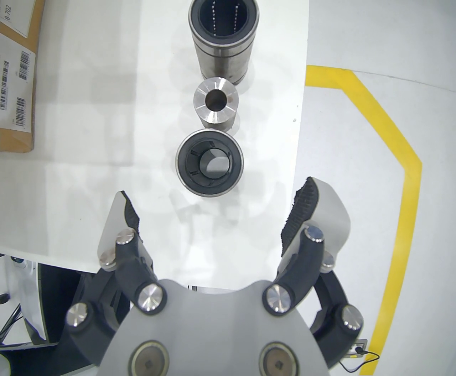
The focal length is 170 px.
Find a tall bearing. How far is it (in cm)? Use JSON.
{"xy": [223, 38], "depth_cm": 11.7}
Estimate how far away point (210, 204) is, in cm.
19.9
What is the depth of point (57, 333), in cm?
47.3
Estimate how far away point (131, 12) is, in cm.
18.2
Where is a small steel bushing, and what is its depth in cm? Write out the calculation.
Pixel: (215, 104)
Endpoints: (194, 98), (237, 107)
Size in pixels = √((237 - 194)² + (107 - 98)²) = 44 px
Actual size ≈ 3.7 cm
Depth = focal length · actual size / size in pixels = 170 · 3.7 / 44 = 14.3 cm
